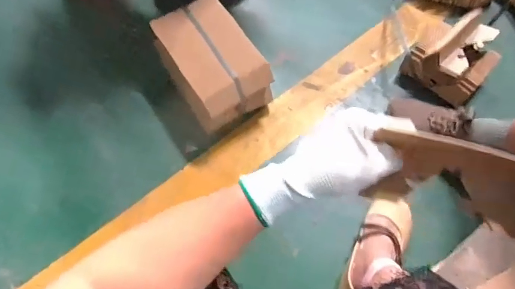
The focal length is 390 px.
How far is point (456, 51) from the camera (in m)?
0.827
